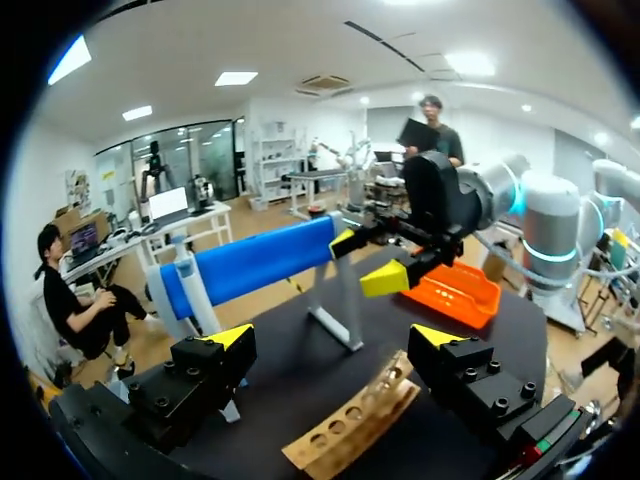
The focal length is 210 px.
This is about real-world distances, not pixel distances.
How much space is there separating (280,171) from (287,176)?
4.500 ft

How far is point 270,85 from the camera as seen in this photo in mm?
3063

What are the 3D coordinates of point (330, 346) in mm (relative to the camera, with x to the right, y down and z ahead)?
(1, 205, 421)

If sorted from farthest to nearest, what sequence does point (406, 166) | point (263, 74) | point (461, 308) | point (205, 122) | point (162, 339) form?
point (205, 122), point (263, 74), point (162, 339), point (461, 308), point (406, 166)

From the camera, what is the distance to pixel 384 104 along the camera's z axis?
4549mm

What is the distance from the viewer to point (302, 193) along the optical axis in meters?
5.014

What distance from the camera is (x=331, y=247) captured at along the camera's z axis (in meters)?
0.257

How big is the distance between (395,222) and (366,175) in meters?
2.983

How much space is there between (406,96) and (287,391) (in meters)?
5.132

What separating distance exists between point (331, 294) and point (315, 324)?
0.393 ft

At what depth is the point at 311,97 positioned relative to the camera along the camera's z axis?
168.03 inches

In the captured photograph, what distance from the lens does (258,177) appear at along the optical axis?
433.4cm

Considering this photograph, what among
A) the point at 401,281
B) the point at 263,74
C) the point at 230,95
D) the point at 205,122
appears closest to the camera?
the point at 401,281

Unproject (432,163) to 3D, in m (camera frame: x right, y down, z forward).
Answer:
(0.104, -0.088, 0.185)

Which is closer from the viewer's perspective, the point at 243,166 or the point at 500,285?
the point at 500,285

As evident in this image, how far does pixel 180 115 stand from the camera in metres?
3.461

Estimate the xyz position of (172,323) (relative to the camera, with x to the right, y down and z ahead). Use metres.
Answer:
(-0.192, 0.089, 0.195)

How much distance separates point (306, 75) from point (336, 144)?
2622 mm

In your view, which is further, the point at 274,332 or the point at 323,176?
the point at 323,176

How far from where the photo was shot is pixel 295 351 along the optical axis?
0.408 meters

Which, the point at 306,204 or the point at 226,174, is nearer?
the point at 306,204

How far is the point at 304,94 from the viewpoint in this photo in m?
3.661

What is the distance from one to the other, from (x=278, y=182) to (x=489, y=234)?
13.826 ft
